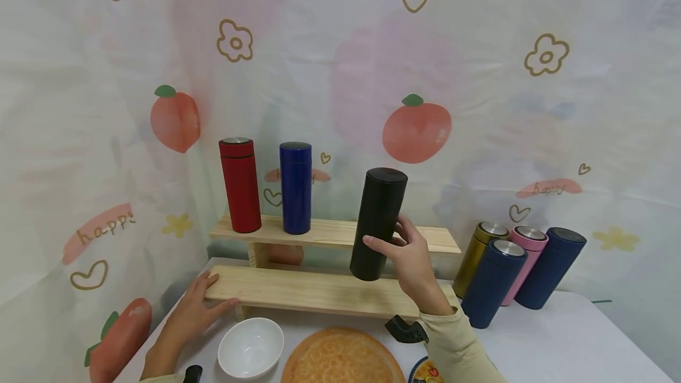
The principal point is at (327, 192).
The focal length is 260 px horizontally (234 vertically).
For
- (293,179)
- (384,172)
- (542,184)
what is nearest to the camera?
(384,172)

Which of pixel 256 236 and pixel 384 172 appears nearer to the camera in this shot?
pixel 384 172

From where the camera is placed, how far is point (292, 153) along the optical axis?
0.499 meters

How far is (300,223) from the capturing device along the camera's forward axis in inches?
22.46

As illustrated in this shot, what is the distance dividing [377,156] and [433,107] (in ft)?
0.528

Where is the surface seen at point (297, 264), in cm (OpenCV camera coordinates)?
(-8.5, 22.6, 72.5)

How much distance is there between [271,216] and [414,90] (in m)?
0.454

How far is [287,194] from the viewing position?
54.3 centimetres

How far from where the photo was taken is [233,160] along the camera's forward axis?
1.662ft

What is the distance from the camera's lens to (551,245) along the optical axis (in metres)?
0.532

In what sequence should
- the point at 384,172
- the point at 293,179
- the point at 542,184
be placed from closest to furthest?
the point at 384,172 < the point at 293,179 < the point at 542,184

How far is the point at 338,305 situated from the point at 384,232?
0.222 meters

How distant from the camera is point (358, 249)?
45.9 centimetres

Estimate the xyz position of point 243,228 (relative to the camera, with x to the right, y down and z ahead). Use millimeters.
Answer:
(-190, 91, 575)

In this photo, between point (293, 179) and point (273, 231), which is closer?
point (293, 179)

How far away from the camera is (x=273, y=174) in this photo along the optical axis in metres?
0.616

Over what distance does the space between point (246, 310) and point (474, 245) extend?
0.546m

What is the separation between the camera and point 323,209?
0.660 m

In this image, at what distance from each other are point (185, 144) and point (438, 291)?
2.043ft

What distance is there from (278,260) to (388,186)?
470 millimetres

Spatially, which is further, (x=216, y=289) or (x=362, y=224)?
(x=216, y=289)

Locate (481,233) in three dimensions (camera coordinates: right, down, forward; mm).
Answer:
(332, 100, 555)

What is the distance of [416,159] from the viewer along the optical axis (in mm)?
595
